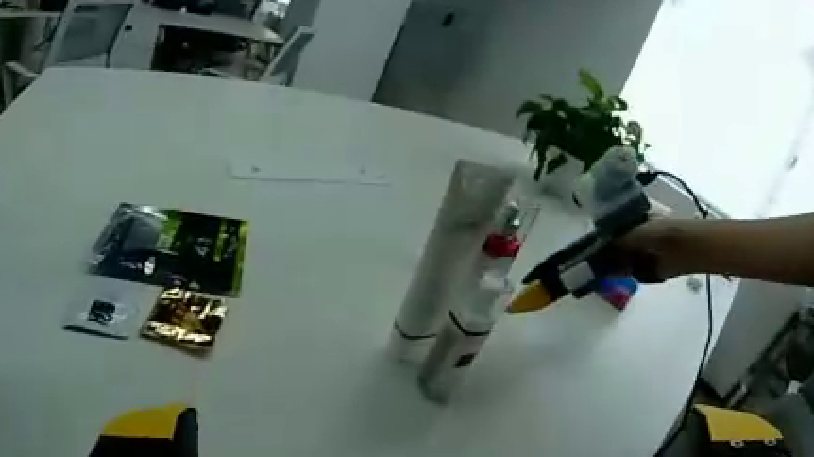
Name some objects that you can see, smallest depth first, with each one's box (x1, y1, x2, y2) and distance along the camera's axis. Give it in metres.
gold foil packet: [142, 287, 227, 353], 0.271 m
white bottle: [417, 272, 512, 404], 0.282 m
green potted plant: [517, 70, 646, 196], 1.030 m
office chair: [202, 26, 315, 85], 1.798 m

